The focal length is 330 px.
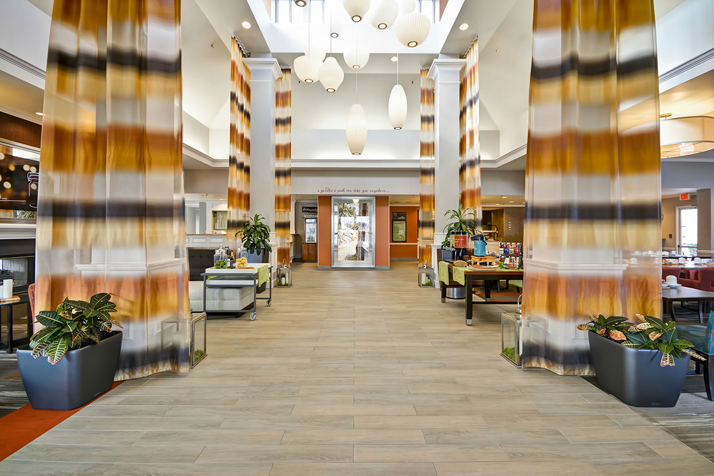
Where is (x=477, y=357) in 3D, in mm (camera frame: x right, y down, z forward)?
(1194, 1180, 3297)

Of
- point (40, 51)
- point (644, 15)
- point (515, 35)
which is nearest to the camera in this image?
point (644, 15)

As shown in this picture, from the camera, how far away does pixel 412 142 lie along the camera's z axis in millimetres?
11008

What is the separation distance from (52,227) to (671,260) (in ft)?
28.8

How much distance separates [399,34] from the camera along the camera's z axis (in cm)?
490

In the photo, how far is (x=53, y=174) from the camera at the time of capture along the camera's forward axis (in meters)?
2.73

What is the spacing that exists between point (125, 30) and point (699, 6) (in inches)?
241

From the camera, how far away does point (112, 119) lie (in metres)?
2.75

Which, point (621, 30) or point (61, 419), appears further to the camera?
point (621, 30)

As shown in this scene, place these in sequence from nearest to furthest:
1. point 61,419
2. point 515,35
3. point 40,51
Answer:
point 61,419 → point 40,51 → point 515,35

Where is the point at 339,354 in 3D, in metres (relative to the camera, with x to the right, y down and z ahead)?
(-0.17, 1.18, 3.36)

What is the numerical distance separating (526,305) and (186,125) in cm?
966

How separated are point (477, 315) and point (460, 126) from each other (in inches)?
179

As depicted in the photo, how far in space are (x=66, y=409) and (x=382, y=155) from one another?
9.98 m

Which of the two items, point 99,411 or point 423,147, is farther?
point 423,147

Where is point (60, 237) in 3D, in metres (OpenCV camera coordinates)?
(-2.44, 0.00, 2.75)

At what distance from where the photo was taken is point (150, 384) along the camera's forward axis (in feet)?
8.77

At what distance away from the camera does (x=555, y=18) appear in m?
2.95

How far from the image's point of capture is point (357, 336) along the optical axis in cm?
400

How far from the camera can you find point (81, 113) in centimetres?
281

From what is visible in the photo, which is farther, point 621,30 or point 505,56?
point 505,56

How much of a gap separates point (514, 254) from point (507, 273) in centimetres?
75

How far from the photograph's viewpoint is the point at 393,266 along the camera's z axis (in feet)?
40.8
